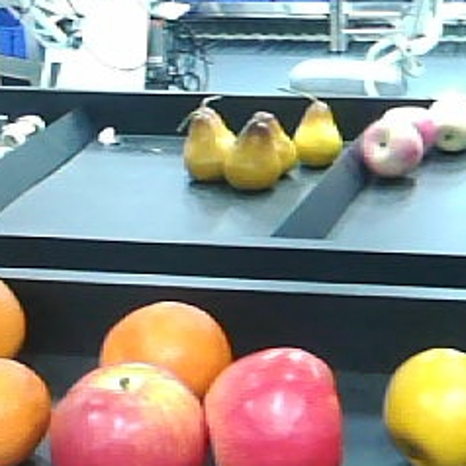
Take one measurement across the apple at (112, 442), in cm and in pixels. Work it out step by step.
Actual size ≈ 9.1 cm
Edge pixels: (52, 453), (206, 427)
Apparent size = √((206 − 52)² + (453 − 427)²) = 156 px
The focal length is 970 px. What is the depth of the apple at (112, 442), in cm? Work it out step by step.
Distance from the camera = focal length × actual size ÷ apparent size = 970 × 9.1 ÷ 156 = 56.6 cm
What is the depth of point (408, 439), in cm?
62.1
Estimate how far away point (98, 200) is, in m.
1.229
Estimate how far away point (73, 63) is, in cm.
321.1
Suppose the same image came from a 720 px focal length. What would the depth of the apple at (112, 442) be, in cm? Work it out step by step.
Distance from the camera = focal length × actual size ÷ apparent size = 720 × 9.1 ÷ 156 = 42.0 cm
